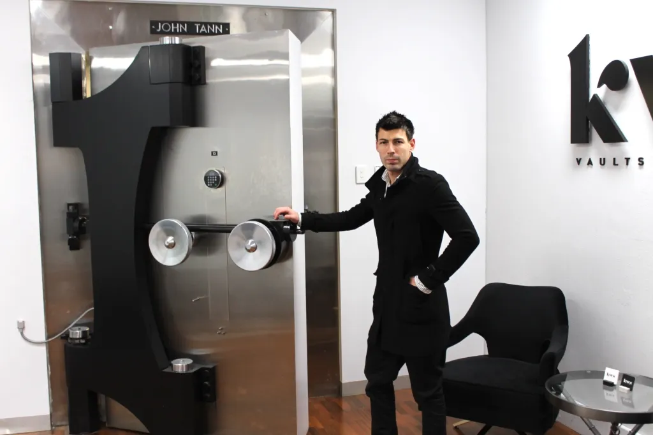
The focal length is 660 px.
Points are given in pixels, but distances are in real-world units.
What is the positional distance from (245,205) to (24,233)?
1.27 metres

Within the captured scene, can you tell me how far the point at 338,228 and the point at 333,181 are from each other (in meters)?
0.90

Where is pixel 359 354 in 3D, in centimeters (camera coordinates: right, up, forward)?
(20, -83, 396)

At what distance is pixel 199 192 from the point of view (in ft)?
10.5

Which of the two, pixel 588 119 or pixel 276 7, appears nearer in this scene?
pixel 588 119

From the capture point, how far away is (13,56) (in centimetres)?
341

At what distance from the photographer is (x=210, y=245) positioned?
324 centimetres

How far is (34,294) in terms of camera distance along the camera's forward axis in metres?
3.51

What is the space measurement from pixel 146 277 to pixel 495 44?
2.41m

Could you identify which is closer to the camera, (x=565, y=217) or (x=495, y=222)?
(x=565, y=217)

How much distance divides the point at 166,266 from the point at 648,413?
2.23 meters

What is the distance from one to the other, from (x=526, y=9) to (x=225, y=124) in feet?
5.86

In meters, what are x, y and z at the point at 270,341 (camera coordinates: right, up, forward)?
(-0.27, -0.60, 3.18)

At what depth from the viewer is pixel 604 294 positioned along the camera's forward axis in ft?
10.1

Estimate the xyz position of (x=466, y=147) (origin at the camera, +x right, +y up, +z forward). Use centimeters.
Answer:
(86, 43, 403)

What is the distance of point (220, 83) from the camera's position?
312cm

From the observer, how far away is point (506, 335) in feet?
11.0

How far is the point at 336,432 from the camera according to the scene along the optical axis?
3.39 metres

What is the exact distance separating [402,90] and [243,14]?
1017 millimetres

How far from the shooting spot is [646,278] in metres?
2.84
